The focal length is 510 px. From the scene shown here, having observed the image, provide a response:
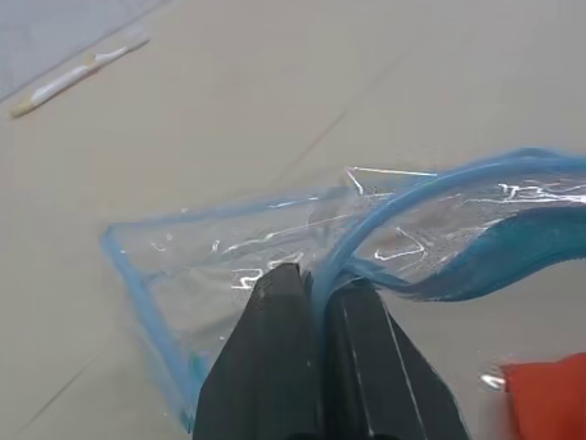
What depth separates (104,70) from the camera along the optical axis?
0.69 meters

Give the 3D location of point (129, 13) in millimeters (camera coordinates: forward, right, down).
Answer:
(700, -226, -284)

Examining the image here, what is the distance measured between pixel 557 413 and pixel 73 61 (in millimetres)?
662

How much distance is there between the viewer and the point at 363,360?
6.6cm

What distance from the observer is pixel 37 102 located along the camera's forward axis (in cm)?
60.9

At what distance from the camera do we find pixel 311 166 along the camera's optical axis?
37.6 centimetres

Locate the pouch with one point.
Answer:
(248, 248)

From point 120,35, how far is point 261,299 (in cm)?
71.8

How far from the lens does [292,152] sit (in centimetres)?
39.9

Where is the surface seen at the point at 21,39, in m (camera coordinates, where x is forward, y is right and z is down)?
(0.596, -0.323, -0.215)

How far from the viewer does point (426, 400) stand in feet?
0.20

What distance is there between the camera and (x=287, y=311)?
74 millimetres

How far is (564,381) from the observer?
183 millimetres
